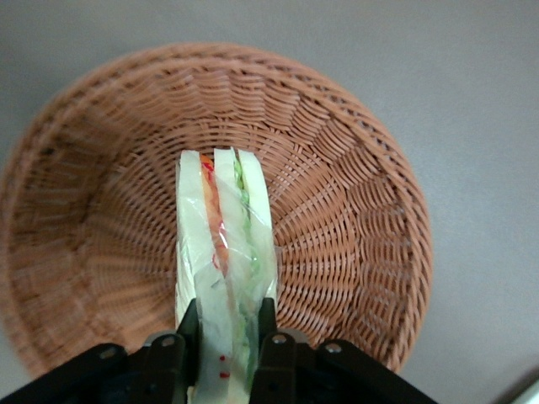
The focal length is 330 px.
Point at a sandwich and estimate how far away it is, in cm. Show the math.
Pixel: (222, 243)
Edges: (178, 276), (276, 276)
Size in the image = 276 - 178 = 98 px
Physical size ~ 4.6 cm
Depth = focal length * physical size / size in the image = 330 * 4.6 / 98 = 15.5 cm
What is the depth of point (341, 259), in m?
0.254
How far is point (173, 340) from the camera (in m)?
0.115
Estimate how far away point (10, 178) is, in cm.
20.1
